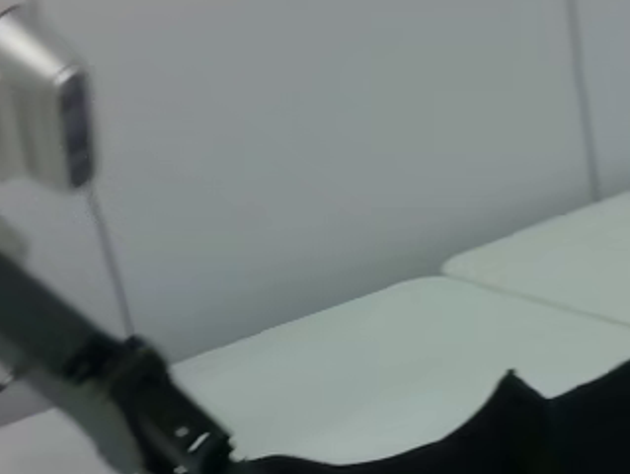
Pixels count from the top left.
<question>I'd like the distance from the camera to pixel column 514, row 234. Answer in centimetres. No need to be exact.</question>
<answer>Close to 96 centimetres.</answer>
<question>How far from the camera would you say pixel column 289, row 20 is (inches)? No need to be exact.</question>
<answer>Roughly 35 inches from the viewpoint.</answer>
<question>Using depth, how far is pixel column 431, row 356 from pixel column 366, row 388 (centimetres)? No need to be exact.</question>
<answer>5 centimetres</answer>
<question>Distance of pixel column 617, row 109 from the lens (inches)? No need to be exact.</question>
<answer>It's roughly 40 inches from the lens.</answer>
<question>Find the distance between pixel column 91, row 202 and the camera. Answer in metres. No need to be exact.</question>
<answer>0.85 metres.</answer>
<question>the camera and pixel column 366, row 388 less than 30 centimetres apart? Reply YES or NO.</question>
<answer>NO</answer>
